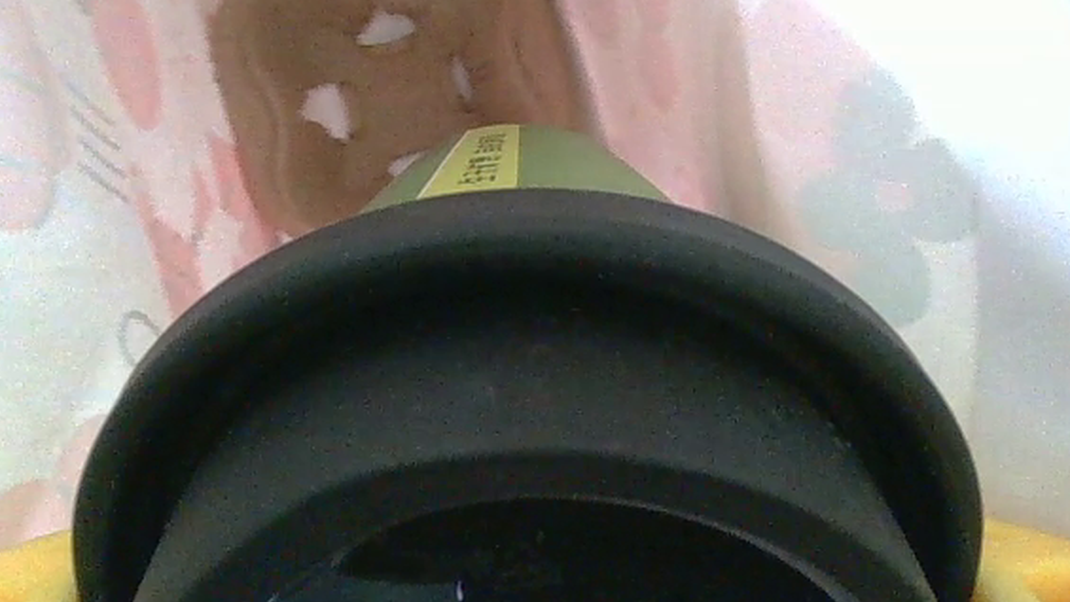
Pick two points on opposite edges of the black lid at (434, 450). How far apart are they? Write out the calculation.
Physical span ≈ 7.3 cm
Opposite edges: (93, 451), (964, 449)
Span in the image = √((964 - 93)² + (451 - 449)²) = 871 px
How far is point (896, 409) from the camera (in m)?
0.06
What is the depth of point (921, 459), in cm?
6.2
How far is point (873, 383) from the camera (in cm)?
6.0
